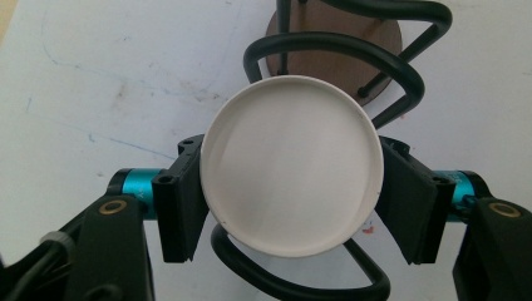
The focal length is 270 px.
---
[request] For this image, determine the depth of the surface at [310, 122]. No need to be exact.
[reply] roughly 7 cm
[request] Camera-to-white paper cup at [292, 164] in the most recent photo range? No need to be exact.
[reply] roughly 7 cm
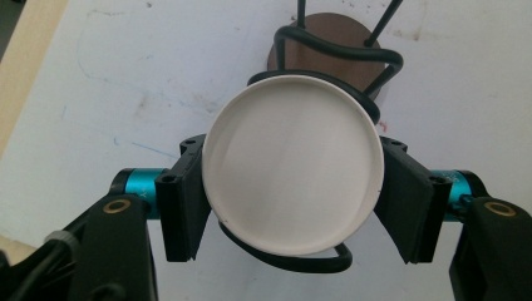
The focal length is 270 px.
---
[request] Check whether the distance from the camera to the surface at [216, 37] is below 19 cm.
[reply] no
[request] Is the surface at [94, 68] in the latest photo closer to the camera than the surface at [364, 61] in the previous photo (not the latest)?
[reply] no
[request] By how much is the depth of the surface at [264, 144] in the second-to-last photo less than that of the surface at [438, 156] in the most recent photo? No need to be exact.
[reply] 17 cm
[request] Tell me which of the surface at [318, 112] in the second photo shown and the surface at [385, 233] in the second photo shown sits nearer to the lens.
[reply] the surface at [318, 112] in the second photo shown
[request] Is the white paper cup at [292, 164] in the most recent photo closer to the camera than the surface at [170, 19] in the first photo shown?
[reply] yes
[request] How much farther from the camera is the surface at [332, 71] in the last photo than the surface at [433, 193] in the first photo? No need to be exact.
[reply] 18 cm
